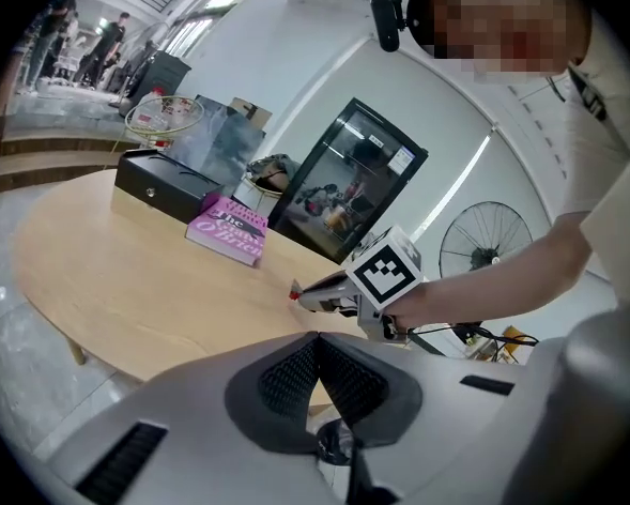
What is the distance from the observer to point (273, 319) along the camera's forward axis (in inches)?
10.83

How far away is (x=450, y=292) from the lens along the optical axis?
0.161m

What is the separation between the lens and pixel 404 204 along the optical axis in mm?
1416

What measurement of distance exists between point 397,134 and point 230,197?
1566mm

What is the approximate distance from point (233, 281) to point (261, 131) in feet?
4.884

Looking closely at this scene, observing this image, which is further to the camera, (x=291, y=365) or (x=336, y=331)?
(x=336, y=331)

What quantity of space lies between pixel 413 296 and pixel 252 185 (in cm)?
114.5

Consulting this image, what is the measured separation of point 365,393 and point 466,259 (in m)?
1.310

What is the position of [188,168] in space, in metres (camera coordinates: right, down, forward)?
(-0.354, -0.235, 0.360)

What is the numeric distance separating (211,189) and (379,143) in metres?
0.603

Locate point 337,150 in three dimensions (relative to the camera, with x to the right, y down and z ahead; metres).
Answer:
(0.086, -0.406, 0.575)

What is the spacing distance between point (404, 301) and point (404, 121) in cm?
180.6

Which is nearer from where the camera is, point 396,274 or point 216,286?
point 396,274

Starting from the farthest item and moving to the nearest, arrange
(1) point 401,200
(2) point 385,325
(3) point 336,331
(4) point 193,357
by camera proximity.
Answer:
1. (1) point 401,200
2. (3) point 336,331
3. (2) point 385,325
4. (4) point 193,357

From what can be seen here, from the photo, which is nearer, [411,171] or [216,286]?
[216,286]

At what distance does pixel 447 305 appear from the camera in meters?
0.161

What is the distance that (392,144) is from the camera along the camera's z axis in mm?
528

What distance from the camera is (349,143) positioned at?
0.559m

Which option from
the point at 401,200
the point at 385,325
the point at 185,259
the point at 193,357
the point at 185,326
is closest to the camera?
the point at 193,357

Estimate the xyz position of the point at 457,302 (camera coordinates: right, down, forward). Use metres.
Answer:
(0.173, 0.061, 0.154)

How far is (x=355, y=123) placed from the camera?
52.5 centimetres

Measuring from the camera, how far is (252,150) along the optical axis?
1302 mm

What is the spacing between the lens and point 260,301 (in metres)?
0.290
